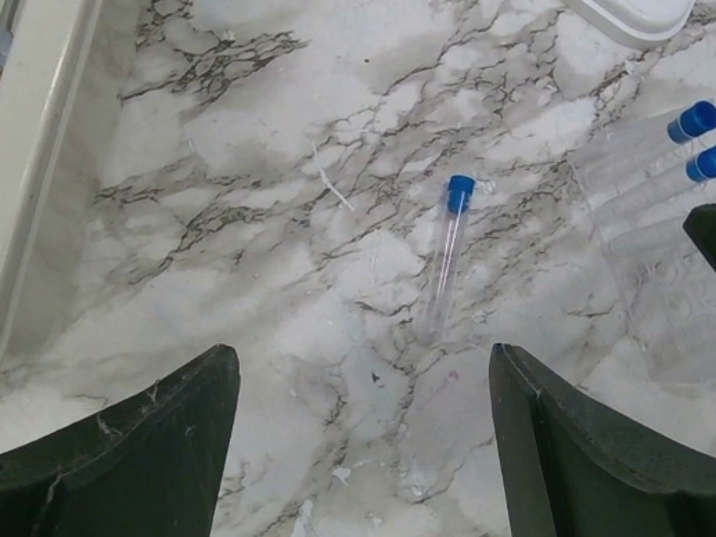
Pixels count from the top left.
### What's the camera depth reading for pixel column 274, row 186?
~29.0 cm.

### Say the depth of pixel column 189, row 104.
~28.9 cm.

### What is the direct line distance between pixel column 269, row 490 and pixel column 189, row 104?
~18.2 cm.

